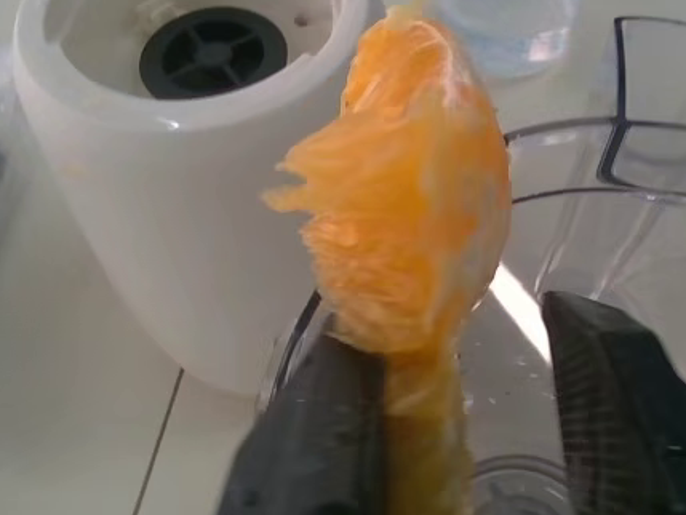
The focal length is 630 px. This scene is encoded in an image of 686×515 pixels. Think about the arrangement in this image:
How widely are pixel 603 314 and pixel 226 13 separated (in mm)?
172

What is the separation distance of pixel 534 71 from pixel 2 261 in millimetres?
301

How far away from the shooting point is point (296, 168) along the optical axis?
7.3 centimetres

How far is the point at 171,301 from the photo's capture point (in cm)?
21.3

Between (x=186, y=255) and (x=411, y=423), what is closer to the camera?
(x=411, y=423)

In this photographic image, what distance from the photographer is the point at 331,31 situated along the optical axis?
0.608 feet

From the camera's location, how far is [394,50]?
0.078m

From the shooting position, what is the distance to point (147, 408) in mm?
278

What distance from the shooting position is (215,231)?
0.598 feet

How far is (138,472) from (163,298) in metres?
0.094

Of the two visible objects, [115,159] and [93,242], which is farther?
[93,242]

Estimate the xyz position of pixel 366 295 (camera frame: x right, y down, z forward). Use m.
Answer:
(0.003, 0.004, 0.072)

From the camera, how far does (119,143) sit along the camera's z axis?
16.5 cm

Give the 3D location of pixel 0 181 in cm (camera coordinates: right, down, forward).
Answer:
(-17.3, -3.9, 33.7)

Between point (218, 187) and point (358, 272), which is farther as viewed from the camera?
point (218, 187)

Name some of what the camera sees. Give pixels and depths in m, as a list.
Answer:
- orange segment [400,229]: 0.069 m

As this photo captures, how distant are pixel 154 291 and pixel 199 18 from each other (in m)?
0.090

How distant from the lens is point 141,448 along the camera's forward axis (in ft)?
0.884
